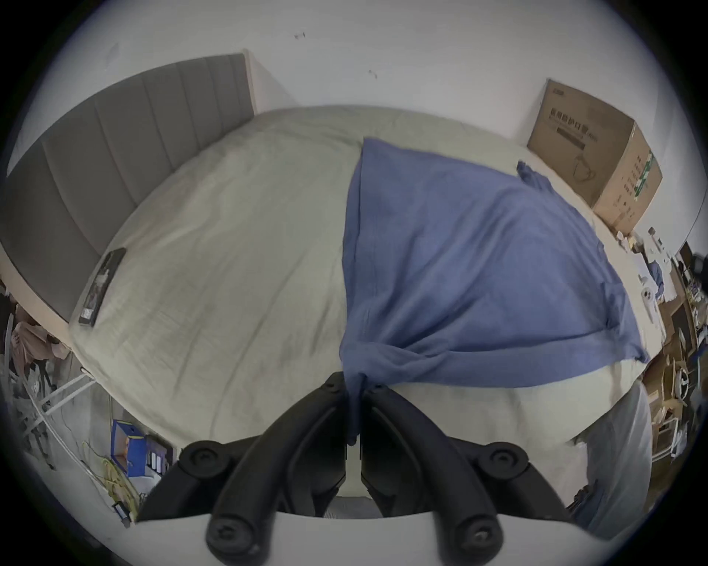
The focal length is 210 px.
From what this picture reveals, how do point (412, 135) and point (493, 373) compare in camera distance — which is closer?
point (493, 373)

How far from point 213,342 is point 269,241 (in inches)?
4.80

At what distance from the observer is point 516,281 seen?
0.632 ft

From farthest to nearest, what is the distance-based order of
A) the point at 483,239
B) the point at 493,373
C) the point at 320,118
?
the point at 320,118 > the point at 483,239 > the point at 493,373

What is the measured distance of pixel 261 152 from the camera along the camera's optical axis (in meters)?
0.375

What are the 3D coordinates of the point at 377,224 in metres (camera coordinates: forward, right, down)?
(0.228, 0.025, -0.067)

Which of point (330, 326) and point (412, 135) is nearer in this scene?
point (330, 326)

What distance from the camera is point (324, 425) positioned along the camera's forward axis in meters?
0.068

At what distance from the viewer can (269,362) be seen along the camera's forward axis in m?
0.145

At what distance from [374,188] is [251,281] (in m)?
0.199

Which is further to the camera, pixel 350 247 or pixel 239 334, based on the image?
pixel 350 247

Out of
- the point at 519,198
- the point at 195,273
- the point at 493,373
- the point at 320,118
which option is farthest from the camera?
the point at 320,118

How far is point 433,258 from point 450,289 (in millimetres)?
38

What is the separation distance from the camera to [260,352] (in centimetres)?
14.9

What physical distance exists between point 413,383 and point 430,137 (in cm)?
59.8

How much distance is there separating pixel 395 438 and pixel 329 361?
9.4cm

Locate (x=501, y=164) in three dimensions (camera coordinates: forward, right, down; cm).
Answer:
(42.3, 40.6, -33.1)

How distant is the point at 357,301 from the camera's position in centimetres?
17.5

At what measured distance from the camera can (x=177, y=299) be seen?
17.3cm

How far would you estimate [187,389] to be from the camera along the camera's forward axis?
124 millimetres

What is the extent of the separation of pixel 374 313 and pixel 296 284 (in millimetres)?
75

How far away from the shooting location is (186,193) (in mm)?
298

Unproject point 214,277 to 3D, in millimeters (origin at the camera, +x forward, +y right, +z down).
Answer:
(190, -147, -7)
